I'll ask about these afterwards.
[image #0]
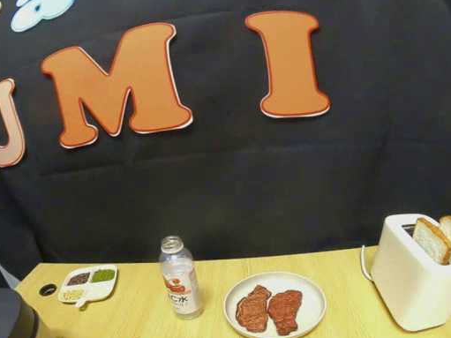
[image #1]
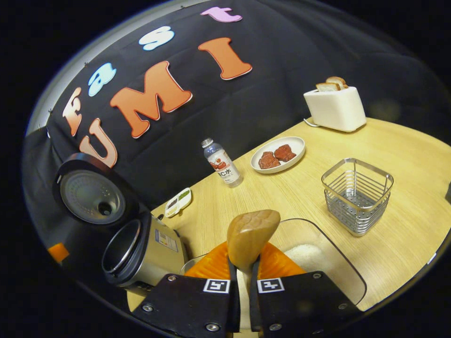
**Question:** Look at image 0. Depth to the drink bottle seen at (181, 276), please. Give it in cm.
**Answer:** 45.0 cm

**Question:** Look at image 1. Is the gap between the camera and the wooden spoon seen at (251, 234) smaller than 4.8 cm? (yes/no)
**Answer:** No

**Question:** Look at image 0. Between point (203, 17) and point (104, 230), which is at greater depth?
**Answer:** Point (104, 230)

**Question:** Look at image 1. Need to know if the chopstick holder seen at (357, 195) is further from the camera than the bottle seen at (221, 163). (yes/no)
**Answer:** No

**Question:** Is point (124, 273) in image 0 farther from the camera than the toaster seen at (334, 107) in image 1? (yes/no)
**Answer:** Yes

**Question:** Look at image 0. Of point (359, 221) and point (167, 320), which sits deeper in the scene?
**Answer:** Point (359, 221)

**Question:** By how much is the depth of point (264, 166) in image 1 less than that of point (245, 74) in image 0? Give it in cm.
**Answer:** 12.1 cm

